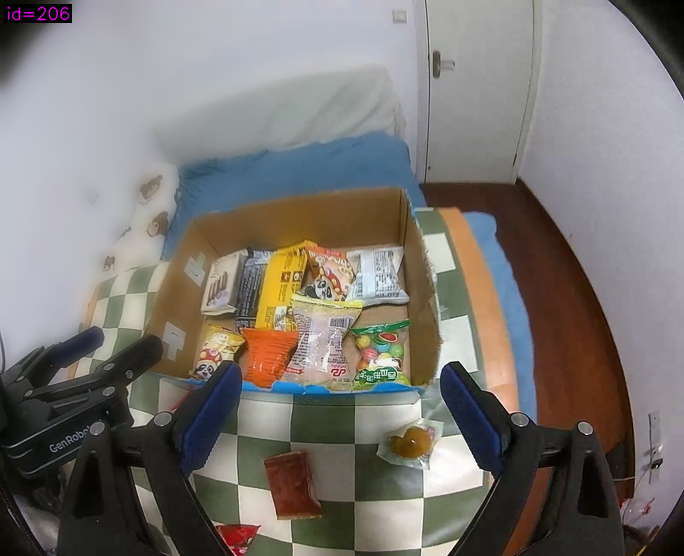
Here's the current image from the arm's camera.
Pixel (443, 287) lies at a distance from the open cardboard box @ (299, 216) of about 0.242m.
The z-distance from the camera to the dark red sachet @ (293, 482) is 0.261m.
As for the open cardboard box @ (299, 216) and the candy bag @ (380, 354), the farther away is the open cardboard box.
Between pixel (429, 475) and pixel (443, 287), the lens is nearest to pixel (429, 475).
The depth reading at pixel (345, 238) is 0.431m.
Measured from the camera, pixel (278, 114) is 1.294m away.
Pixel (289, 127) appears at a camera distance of 1.359m.
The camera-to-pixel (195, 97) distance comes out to 1.163m.
